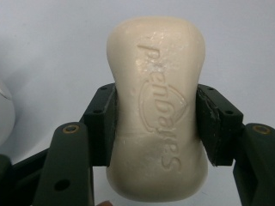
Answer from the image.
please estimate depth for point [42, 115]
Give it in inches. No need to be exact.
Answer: Approx. 7 in.
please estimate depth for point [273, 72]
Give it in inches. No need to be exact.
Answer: Approx. 8 in.
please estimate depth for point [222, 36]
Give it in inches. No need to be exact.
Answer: Approx. 8 in.
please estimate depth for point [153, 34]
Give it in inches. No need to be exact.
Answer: Approx. 3 in.
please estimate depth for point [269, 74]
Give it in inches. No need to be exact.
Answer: Approx. 8 in.
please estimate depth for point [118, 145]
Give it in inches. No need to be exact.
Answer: Approx. 3 in.
